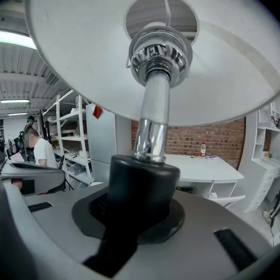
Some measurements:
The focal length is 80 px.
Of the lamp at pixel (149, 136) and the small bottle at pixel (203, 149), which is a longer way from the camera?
small bottle
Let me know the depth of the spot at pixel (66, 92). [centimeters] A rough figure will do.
180
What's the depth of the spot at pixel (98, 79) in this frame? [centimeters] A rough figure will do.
10
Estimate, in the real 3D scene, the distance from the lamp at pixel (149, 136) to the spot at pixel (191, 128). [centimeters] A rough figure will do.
144
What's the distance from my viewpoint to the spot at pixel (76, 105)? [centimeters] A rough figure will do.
102
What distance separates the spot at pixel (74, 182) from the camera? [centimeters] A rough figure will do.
135
